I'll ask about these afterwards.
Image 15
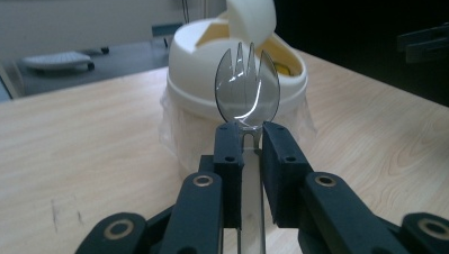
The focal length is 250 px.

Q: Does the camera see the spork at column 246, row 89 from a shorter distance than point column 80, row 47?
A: Yes
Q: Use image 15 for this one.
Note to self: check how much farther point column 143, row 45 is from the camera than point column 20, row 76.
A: 31.1 in
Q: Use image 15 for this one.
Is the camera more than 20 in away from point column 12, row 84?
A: Yes
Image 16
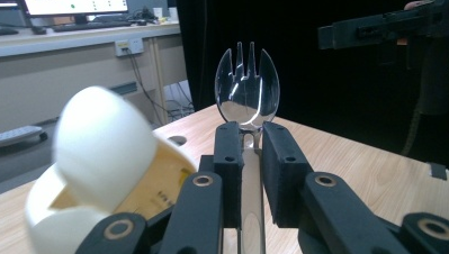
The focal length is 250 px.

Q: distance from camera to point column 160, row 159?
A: 9.1 in
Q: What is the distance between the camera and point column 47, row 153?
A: 63.0 in
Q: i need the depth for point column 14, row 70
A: 45.8 in
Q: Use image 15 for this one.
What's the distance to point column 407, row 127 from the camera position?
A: 16.6 in
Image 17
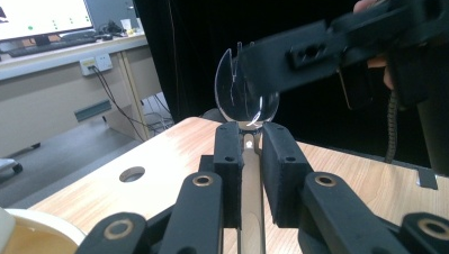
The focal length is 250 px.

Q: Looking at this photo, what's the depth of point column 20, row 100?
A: 47.1 in
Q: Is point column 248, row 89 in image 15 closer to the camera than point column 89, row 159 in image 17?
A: Yes
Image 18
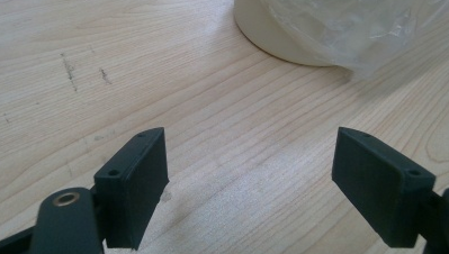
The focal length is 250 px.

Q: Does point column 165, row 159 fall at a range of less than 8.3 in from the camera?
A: Yes
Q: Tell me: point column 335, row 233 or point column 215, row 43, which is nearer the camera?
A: Point column 335, row 233
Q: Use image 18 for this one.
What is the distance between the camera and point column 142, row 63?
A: 7.2 in
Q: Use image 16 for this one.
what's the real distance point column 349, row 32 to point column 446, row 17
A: 2.8 in
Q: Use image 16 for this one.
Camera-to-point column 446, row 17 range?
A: 7.9 in
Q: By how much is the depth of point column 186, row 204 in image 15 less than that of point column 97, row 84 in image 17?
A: 54.8 in
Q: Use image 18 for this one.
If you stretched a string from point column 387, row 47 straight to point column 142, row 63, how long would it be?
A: 6.8 in
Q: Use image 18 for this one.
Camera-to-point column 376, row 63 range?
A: 6.6 in
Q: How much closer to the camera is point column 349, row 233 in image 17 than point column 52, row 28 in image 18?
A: 5.9 in
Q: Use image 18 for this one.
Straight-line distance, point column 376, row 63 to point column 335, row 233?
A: 4.6 in
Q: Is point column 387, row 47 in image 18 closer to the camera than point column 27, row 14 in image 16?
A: Yes
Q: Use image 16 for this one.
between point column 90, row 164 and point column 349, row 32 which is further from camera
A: Point column 349, row 32
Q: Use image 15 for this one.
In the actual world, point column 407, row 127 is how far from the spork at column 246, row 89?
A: 16.0 in
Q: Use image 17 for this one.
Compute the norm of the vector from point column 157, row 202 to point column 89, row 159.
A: 60.9 in
